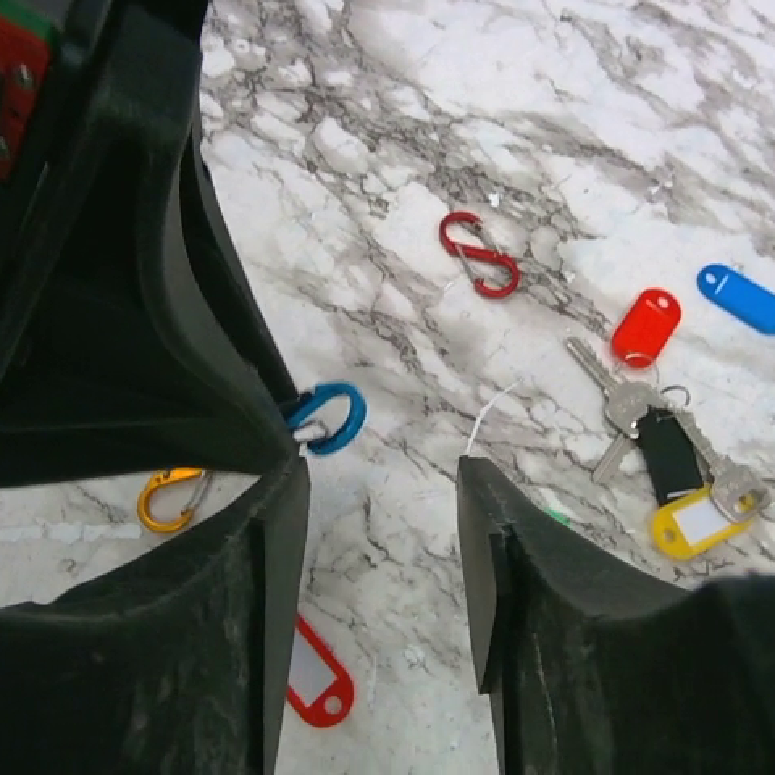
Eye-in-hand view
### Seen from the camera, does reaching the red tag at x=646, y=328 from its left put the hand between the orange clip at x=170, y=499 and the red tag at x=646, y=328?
yes

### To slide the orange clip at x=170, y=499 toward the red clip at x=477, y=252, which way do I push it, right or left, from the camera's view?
right

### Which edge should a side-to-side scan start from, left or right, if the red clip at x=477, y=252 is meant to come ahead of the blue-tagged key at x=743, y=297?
left

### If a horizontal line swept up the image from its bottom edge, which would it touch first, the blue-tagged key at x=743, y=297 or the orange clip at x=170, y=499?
the orange clip

